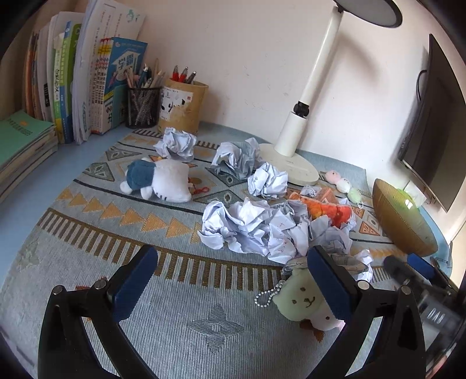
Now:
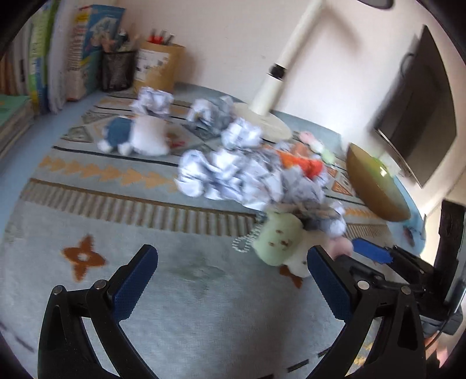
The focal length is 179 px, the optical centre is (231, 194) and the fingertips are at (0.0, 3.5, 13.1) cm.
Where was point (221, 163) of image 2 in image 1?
[244, 215]
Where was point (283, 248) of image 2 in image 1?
[307, 305]
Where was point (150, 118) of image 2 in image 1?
[173, 162]
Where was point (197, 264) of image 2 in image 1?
[215, 318]
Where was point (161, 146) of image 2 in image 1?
[184, 193]
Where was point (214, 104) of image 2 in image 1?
[239, 148]
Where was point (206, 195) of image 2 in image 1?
[229, 247]
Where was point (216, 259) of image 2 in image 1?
[235, 314]
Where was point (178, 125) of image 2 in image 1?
[202, 169]
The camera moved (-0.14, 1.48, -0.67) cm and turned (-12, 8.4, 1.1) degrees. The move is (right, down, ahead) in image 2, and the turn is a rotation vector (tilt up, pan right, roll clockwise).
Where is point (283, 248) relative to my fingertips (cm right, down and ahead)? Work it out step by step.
Match in image 1: (307, 305)
Lens distortion: too large to triangulate
Depth by eye ≈ 14.6 cm
Right of the camera ≈ 4.6 cm
Down from the camera ≈ 4.7 cm
Offset = (right, down, depth) - fingertips = (4.6, 4.7, 14.6) - (0.0, 3.5, 13.1) = (4.6, 1.2, 1.5) cm
If I closed now, would that point be between the fingertips? maybe
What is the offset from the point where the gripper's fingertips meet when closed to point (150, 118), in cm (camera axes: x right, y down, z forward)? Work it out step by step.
Match in image 1: (173, 162)
Lens distortion: too large to triangulate
Depth by eye ≈ 18.4 cm
Right of the camera ≈ -9.5 cm
Down from the camera ≈ -9.0 cm
Offset = (right, down, depth) - fingertips = (-9.5, -9.0, 18.4) - (0.0, 3.5, 13.1) = (-9.5, -12.5, 5.3) cm
If I closed now, would that point be between the fingertips? no
